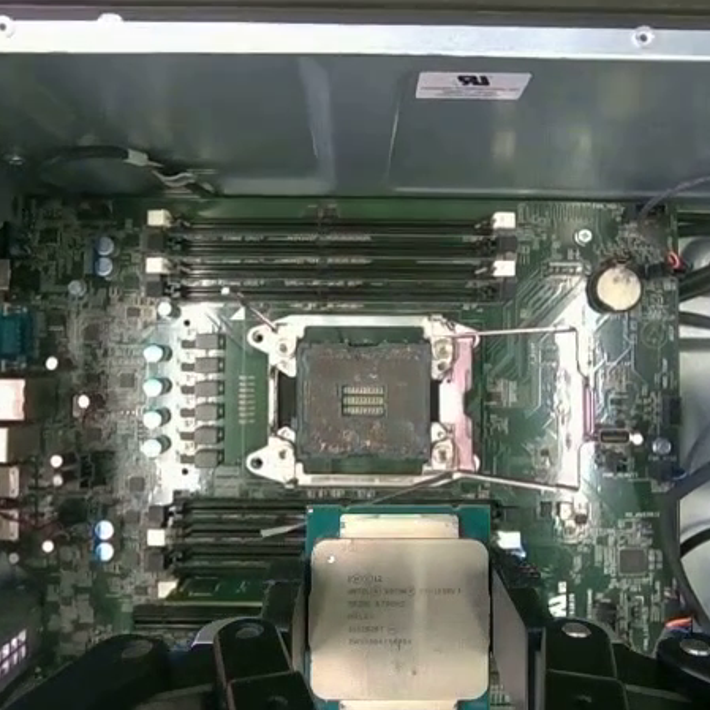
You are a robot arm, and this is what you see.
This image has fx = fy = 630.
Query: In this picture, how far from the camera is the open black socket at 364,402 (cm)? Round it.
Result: That's 28 centimetres.
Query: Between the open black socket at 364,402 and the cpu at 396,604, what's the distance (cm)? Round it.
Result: Approximately 14 centimetres.
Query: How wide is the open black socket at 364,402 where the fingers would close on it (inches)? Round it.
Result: 3 inches or so.
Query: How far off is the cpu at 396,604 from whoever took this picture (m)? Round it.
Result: About 0.14 metres.
